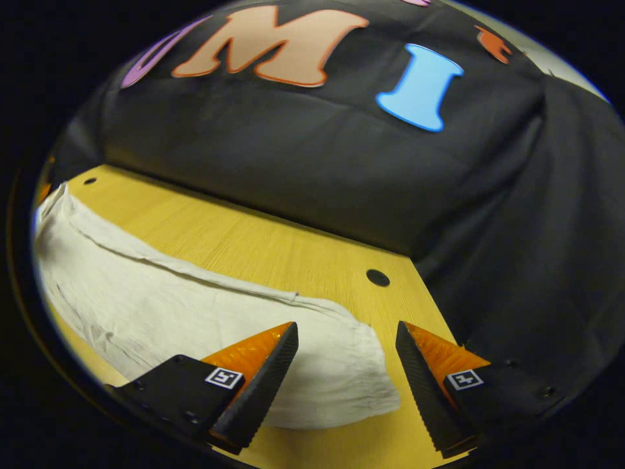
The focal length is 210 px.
Does point 180,253 fall at a range of less than 43 cm from the camera? Answer yes or no.
Answer: Yes
Does point 231,288 fall at a range of less than 10 cm from the camera? Answer yes or no.
Answer: No
Does point 357,360 fall at a range of less than 8.8 cm from the camera? Answer yes or no.
Answer: No
